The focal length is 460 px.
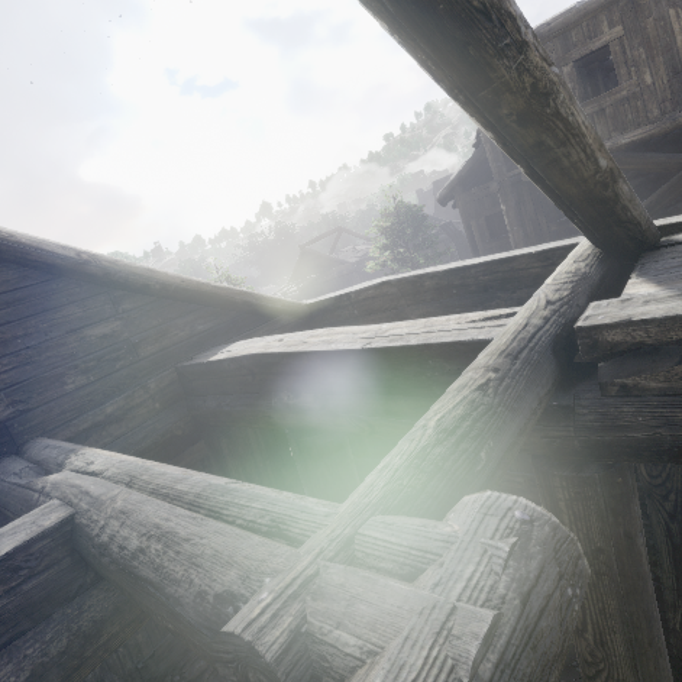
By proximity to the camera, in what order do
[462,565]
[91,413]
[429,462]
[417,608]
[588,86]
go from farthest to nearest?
[588,86] → [91,413] → [429,462] → [462,565] → [417,608]

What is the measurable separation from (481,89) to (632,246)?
2.39 m

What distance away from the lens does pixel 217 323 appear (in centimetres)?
627

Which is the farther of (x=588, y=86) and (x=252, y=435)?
(x=588, y=86)

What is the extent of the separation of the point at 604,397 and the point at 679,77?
1061 centimetres

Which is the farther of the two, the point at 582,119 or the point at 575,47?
the point at 575,47

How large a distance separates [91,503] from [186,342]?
3719 millimetres

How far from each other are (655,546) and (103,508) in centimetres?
614

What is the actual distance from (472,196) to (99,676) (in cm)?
1735

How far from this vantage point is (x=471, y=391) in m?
2.16

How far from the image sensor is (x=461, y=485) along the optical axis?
1.74 meters

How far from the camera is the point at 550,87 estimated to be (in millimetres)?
2372

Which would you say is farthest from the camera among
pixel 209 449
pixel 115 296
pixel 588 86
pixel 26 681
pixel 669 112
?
pixel 588 86

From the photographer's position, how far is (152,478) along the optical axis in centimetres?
237

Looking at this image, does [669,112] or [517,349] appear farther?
[669,112]

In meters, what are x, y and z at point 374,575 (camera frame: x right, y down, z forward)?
(0.08, 0.62, 1.26)

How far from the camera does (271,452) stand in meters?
6.89

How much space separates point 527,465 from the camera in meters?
6.21

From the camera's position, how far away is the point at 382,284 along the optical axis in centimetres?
621

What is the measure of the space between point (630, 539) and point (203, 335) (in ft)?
16.2

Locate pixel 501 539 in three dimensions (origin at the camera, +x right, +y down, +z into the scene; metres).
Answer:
(0.42, 0.52, 1.26)

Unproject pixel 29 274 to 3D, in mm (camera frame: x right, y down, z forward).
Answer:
(-3311, -707, 4679)

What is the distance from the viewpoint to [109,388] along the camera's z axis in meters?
5.08
